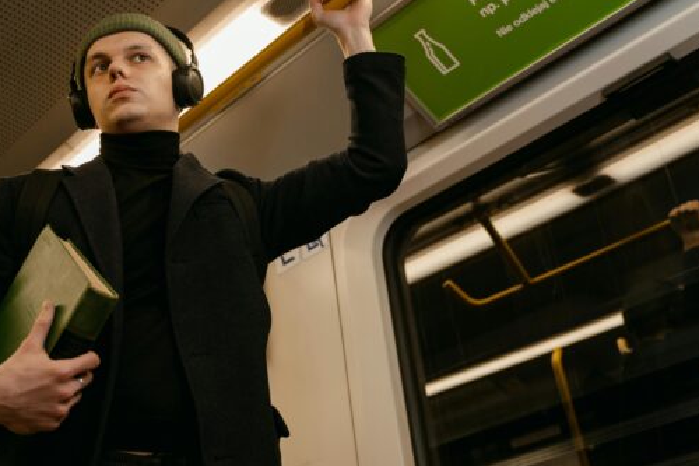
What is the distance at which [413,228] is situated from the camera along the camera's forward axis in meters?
2.72

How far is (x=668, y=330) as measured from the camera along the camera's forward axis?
7.07 ft

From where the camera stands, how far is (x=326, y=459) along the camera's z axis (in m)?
2.54

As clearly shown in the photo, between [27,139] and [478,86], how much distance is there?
1.62m

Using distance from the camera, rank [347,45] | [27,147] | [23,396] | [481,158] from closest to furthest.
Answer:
[23,396], [347,45], [481,158], [27,147]

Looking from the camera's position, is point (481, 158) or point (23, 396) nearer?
point (23, 396)

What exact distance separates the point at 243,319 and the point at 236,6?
1.36m

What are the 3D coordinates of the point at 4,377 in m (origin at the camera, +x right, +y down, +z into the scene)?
(-0.49, 0.21, 1.27)

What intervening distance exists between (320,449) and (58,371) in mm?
1400

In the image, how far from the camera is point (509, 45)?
2.32 metres

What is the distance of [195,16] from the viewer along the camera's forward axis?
265cm

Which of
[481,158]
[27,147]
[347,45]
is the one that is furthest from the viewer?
[27,147]

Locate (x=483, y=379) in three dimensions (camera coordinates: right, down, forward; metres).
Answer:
(0.36, 0.40, 2.47)

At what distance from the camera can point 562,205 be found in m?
2.43

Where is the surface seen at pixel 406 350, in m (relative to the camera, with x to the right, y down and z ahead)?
(0.16, 0.33, 2.59)

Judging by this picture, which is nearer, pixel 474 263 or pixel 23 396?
pixel 23 396

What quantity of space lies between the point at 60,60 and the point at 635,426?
1.96 meters

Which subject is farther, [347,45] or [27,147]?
[27,147]

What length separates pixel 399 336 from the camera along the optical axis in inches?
102

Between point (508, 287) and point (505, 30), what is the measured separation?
27.5 inches

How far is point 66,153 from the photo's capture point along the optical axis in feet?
10.3

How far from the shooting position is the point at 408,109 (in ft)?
8.42

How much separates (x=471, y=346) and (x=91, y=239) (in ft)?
4.25
